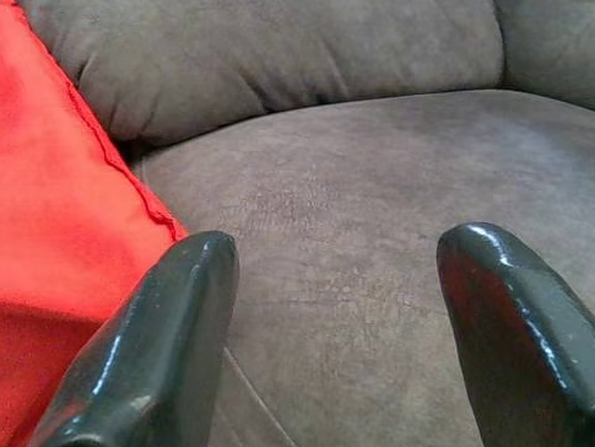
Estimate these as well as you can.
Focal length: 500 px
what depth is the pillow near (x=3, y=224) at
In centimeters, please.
roughly 27.7cm
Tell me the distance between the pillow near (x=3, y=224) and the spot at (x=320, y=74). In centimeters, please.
roughly 33.2cm
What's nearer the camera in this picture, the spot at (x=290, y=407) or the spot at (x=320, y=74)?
the spot at (x=290, y=407)
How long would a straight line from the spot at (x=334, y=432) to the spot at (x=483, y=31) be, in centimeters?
roughly 57.5cm
